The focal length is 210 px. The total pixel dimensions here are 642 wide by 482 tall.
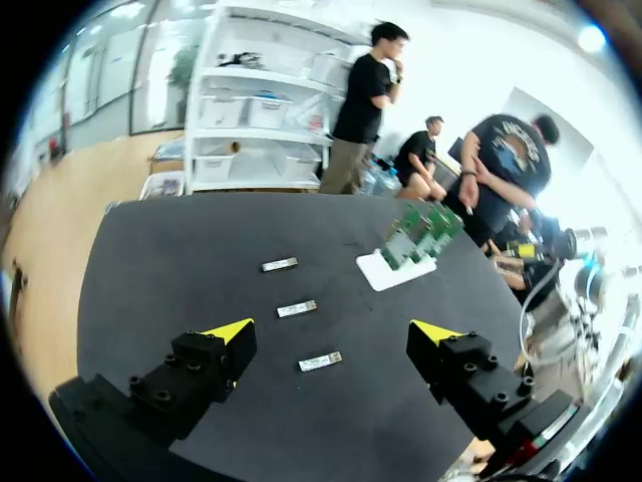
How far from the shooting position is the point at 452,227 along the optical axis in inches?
16.22

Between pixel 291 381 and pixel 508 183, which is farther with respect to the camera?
pixel 508 183

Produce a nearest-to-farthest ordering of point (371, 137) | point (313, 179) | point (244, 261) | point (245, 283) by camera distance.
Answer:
point (245, 283) → point (244, 261) → point (371, 137) → point (313, 179)

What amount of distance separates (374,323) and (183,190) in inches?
59.33

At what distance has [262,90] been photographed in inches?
50.31

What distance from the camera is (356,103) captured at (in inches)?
41.30

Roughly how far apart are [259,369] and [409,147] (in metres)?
2.284

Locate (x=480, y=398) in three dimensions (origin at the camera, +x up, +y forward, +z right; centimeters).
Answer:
(-4.1, 3.4, 4.0)

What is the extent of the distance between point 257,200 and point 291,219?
9.2 centimetres

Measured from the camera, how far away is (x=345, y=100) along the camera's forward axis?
1.091m

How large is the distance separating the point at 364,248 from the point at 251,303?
0.881ft

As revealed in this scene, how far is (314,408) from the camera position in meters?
0.207

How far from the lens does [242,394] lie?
0.190 meters

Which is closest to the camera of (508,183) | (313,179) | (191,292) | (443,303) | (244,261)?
(191,292)

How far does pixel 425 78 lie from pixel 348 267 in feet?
8.436

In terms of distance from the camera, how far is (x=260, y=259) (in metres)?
0.340

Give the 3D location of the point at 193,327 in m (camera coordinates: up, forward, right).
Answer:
(-0.109, 0.220, -0.182)

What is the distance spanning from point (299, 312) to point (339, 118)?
124.9 centimetres

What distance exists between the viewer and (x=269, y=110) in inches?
45.04

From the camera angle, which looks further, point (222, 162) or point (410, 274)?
point (222, 162)

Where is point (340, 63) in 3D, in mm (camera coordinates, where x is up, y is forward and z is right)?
(1274, 1072, 65)

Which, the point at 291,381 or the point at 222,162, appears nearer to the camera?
the point at 291,381

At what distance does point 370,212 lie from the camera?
576 mm
